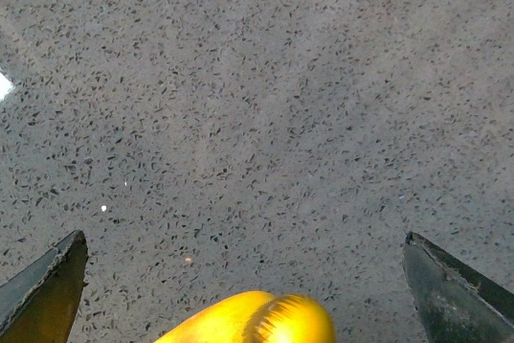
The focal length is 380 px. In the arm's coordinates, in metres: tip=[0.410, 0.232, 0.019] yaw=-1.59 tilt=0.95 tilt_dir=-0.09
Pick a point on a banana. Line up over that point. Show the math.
Banana: at (255, 337)
Going straight down, the gripper lands at: (215, 275)
Error right in the picture ≈ -0.002 m
Error up in the picture ≈ -0.022 m
Picture right, in the arm's axes = (cos(yaw), sin(yaw)) = (cos(-1.59), sin(-1.59)) = (-0.019, -1.000)
Picture up, in the arm's axes = (-sin(yaw), cos(yaw)) = (1.000, -0.019)
Move = error right · picture right + error up · picture up = -0.002 · (-0.019, -1.000) + (-0.022) · (1.000, -0.019) = (-0.022, 0.002) m
Target = tip + move = (0.410, 0.232) + (-0.022, 0.002) = (0.388, 0.234) m
Distance to move = √((-0.022)² + 0.002²) = 0.022 m
Already lined up (within 0.02 m)? 0.022 ≥ 0.02, so no
